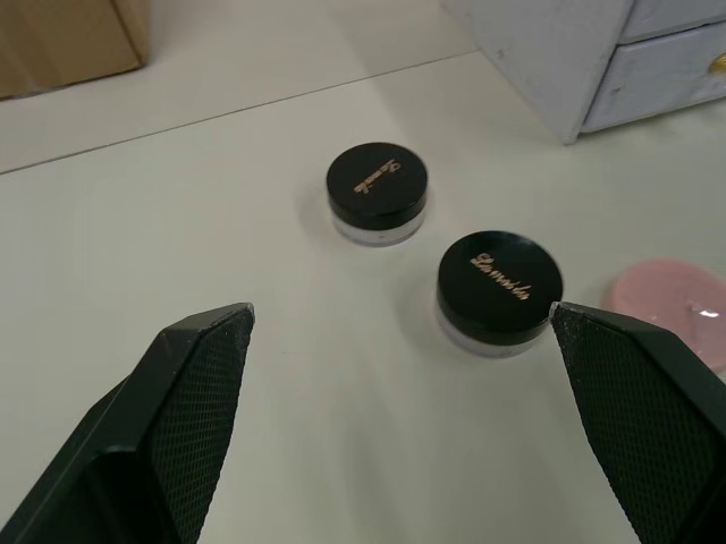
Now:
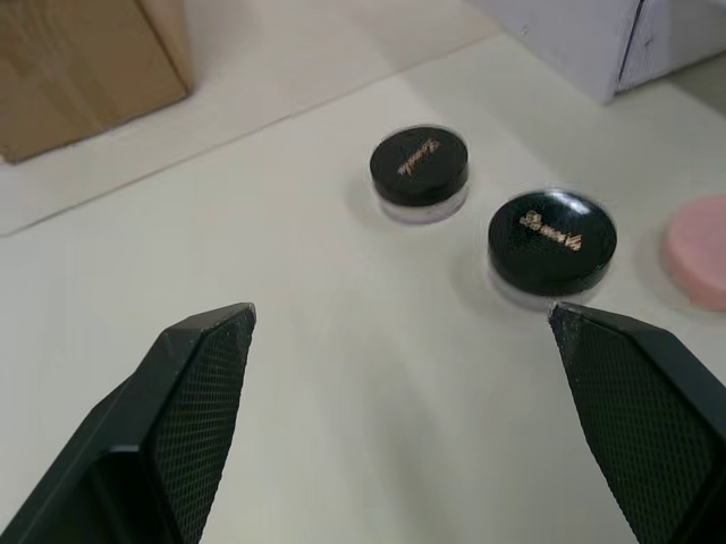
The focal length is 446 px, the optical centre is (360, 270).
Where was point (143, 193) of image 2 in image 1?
[79, 170]
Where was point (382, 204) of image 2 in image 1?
[335, 221]
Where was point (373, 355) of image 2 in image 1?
[307, 384]
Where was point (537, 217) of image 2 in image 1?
[488, 259]
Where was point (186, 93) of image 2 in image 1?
[139, 64]
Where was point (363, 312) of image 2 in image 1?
[302, 335]
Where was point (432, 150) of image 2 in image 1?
[392, 171]
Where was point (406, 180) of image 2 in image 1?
[362, 200]
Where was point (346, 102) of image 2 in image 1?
[311, 101]
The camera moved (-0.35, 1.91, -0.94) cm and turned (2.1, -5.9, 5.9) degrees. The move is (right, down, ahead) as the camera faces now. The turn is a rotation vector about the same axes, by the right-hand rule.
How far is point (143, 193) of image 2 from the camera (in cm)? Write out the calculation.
Same point in image 1: (79, 170)
Lens distortion: small
Without the rotation = (79, 170) rotated by (-2.1, 5.9, -5.9) degrees = (134, 217)
Shift in y = 217 - 193 = 24 px
Pixels from centre = 217 - 270 = -53 px
Depth = (focal length * move down - pixels from centre * move ahead) / shift = (446 * 1.91 - (-53) * (-0.94)) / 24 = (851.86 - 49.82) / 24 = 802.04 / 24 = 33.4 cm
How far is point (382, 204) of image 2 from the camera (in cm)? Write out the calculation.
Same point in image 1: (335, 221)
Lens distortion: small
Without the rotation = (335, 221) rotated by (-2.1, 5.9, -5.9) degrees = (377, 238)
Shift in y = 238 - 204 = 34 px
Pixels from centre = 238 - 270 = -32 px
Depth = (focal length * move down - pixels from centre * move ahead) / shift = (446 * 1.91 - (-32) * (-0.94)) / 34 = (851.86 - 30.08) / 34 = 821.78 / 34 = 24.2 cm
